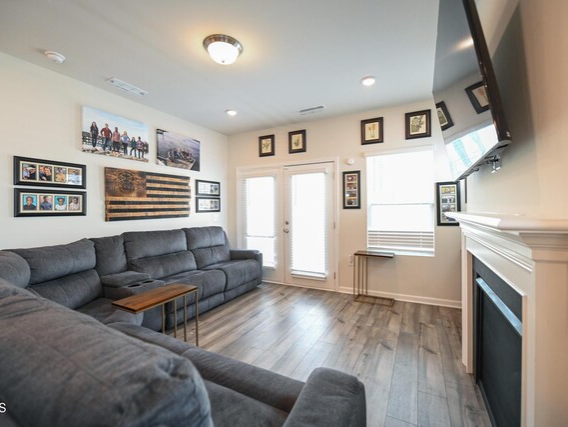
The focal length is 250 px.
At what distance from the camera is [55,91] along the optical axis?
2.80 meters

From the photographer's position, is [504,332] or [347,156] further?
[347,156]

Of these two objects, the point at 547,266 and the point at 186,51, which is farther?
the point at 186,51

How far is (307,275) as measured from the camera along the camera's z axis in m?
4.23

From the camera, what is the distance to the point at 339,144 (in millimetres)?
4001

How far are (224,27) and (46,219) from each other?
262 cm

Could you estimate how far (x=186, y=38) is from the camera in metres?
2.22

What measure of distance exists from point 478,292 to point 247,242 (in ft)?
12.3

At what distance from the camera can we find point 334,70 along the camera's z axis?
8.82 ft

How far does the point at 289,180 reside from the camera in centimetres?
439

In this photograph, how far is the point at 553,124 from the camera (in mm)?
820

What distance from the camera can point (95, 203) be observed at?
3.11 m

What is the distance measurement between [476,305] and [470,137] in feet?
4.10

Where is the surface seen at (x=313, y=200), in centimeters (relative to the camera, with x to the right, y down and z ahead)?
(51, -22, 420)

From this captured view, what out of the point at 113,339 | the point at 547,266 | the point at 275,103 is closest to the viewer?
the point at 113,339

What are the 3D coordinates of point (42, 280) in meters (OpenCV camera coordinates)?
(-2.05, 0.57, 2.22)

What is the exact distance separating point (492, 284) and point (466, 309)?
0.78m

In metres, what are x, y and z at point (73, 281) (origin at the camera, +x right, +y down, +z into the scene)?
(-1.90, 0.62, 2.36)

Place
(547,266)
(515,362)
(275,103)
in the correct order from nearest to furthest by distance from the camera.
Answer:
1. (547,266)
2. (515,362)
3. (275,103)

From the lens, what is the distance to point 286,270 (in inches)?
175

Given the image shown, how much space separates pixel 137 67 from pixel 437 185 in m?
3.83

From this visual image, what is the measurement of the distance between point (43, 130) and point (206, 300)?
2.51 metres

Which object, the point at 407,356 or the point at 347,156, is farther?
the point at 347,156
